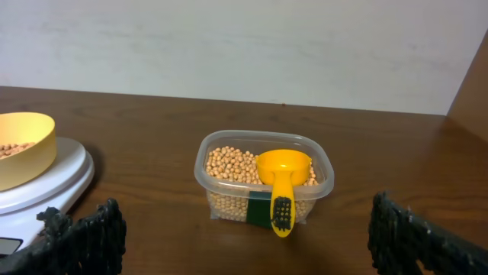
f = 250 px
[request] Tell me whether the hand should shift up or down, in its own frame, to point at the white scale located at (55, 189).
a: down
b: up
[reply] a: down
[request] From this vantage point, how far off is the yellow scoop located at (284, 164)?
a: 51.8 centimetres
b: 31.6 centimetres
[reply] b: 31.6 centimetres
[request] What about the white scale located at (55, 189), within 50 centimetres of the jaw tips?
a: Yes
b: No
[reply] a: Yes
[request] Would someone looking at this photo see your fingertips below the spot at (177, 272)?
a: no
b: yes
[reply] a: no
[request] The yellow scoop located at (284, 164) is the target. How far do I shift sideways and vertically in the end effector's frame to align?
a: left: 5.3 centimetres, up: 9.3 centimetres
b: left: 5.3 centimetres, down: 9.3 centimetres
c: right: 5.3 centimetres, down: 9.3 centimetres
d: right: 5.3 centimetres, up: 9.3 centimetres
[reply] c: right: 5.3 centimetres, down: 9.3 centimetres
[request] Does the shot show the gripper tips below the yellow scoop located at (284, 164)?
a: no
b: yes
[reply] b: yes
